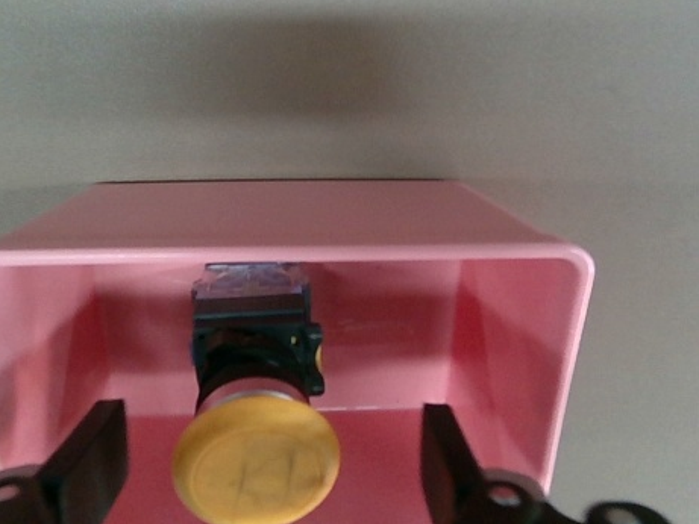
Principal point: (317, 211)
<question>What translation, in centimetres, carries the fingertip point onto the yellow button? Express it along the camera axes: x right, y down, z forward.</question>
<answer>(-0.3, -0.5, -3.4)</answer>
